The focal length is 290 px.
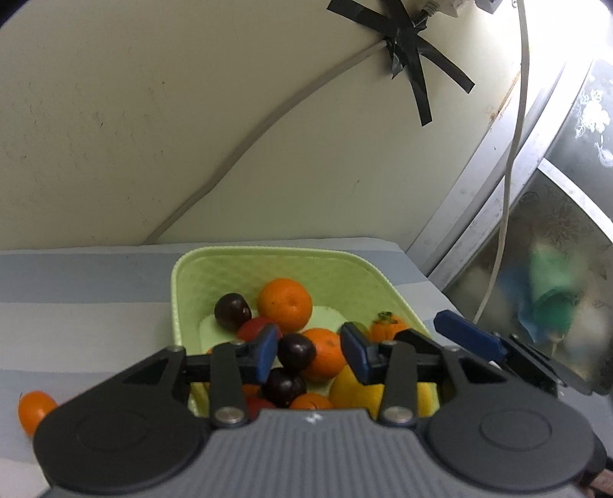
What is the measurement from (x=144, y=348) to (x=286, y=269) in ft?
0.41

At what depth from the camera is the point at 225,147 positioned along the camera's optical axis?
8.85 inches

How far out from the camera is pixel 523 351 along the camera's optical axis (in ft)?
0.48

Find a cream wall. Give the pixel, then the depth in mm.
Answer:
[153, 114], 172 mm

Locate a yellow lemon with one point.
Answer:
(354, 388)

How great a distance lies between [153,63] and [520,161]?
0.52m

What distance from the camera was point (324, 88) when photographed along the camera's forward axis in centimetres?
22.4

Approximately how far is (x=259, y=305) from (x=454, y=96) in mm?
345

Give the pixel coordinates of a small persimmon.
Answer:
(387, 325)

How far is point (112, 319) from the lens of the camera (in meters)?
0.17

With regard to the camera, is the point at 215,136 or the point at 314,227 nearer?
the point at 215,136

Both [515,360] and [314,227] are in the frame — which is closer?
[515,360]

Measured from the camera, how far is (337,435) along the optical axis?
5.5 centimetres

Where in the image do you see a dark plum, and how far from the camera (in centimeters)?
(232,311), 18.6 centimeters

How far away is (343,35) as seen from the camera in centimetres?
19.0

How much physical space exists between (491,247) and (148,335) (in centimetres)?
53.2

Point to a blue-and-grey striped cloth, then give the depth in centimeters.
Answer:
[88,290], 17.7 centimeters

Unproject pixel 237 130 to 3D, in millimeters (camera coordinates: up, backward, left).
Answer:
(111, -219, 65)

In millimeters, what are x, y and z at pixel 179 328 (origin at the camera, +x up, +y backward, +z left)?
(-34, -130, 68)

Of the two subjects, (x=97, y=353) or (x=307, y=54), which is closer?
(x=97, y=353)

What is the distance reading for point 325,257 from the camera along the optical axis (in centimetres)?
24.5

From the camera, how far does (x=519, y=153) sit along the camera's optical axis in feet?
1.20

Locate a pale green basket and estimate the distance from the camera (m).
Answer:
(184, 276), 0.167 m
